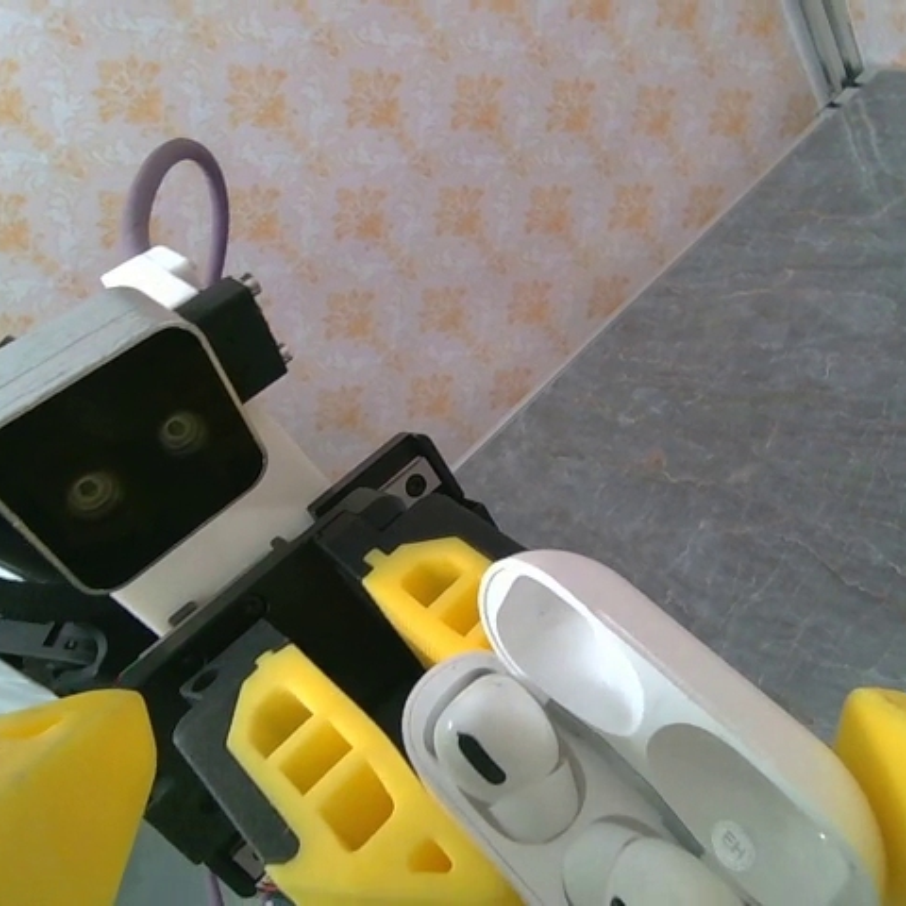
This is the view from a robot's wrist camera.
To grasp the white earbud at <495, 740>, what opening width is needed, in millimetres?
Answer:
about 14 mm
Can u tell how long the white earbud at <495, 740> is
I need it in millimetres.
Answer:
about 22 mm
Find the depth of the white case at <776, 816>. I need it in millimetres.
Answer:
about 82 mm
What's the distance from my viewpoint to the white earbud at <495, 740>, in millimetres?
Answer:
about 94 mm
